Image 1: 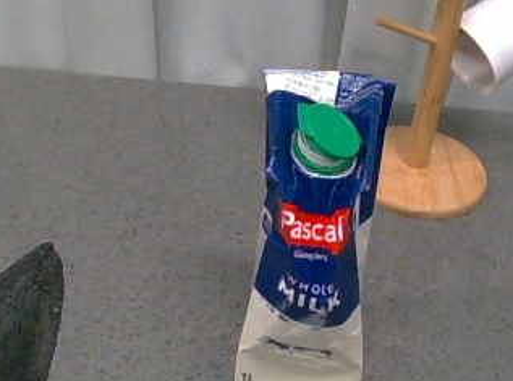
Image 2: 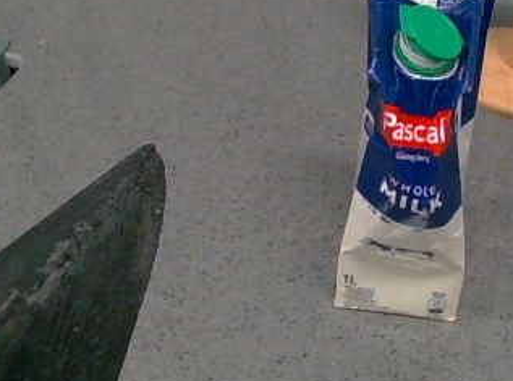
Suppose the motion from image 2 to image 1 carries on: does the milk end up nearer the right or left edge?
left
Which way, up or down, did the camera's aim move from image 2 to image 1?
up
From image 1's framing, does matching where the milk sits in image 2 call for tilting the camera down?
yes
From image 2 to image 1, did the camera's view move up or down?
up
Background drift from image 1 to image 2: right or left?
right
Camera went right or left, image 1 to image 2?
left
